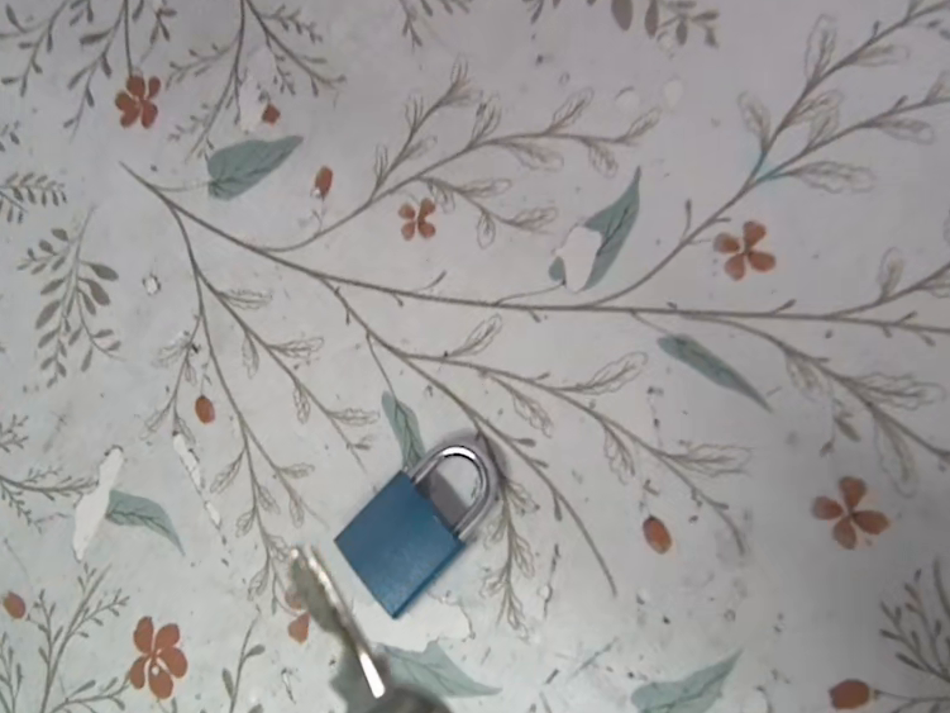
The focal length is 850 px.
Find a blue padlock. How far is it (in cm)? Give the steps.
Location: (402, 540)
Edge pixels: (363, 581), (487, 452)
Size in the image = √((487 - 363)² + (581 - 452)²) = 179 px
Actual size ≈ 4.2 cm
Distance = focal length × actual size / size in the image = 850 × 4.2 / 179 = 19.9 cm
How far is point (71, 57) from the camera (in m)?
0.29
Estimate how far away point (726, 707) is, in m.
0.19
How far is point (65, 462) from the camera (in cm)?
25.5
